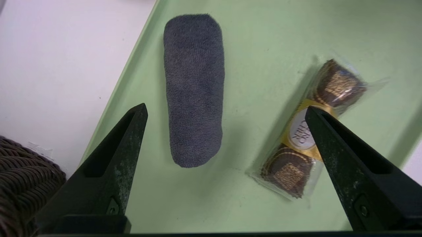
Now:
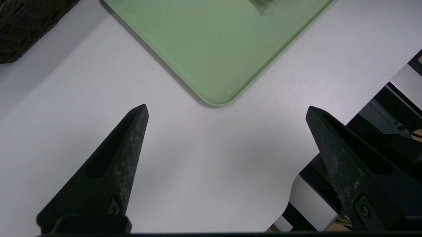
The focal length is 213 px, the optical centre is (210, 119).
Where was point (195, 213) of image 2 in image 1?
out of view
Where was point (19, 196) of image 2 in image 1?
out of view
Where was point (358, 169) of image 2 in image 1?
on the gripper
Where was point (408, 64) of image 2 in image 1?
out of view
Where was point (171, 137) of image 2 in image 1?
out of view
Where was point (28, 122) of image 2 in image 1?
out of view
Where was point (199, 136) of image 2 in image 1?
out of view
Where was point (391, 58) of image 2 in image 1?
out of view
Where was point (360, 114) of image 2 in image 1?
out of view
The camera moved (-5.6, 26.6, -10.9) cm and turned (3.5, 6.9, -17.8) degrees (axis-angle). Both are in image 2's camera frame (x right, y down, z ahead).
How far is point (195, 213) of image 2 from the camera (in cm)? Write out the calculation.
In image 1: out of view, so can't triangulate
Estimated depth ≈ 30.7 cm
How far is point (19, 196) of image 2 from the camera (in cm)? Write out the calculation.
In image 1: out of view, so can't triangulate
Estimated depth ≈ 30.8 cm
